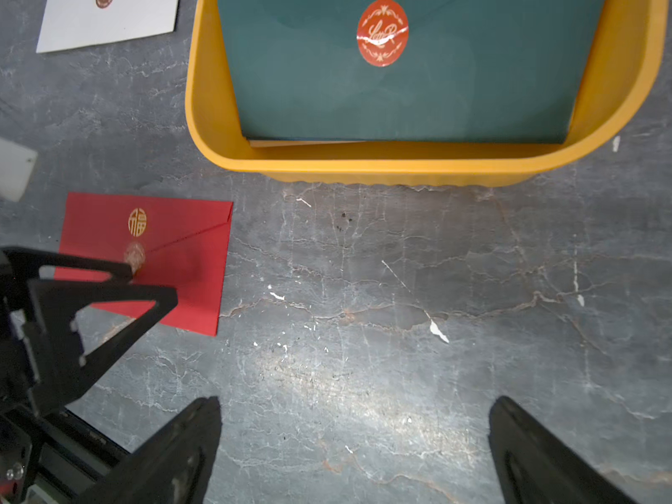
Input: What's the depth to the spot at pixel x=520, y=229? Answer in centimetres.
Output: That's 17.3 centimetres.
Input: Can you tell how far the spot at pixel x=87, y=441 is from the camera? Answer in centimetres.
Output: I'd say 29.6 centimetres.
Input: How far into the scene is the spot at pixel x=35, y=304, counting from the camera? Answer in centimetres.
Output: I'd say 16.1 centimetres.
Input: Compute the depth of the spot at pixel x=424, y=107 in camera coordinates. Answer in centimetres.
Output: Approximately 17.1 centimetres.
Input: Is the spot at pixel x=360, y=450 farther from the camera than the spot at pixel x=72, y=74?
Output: Nope
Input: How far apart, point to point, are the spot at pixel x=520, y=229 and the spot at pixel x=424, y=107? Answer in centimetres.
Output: I'd say 9.5 centimetres.
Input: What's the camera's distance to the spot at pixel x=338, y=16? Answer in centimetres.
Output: Roughly 16.9 centimetres.
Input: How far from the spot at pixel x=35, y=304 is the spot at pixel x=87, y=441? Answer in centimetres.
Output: The distance is about 21.9 centimetres.
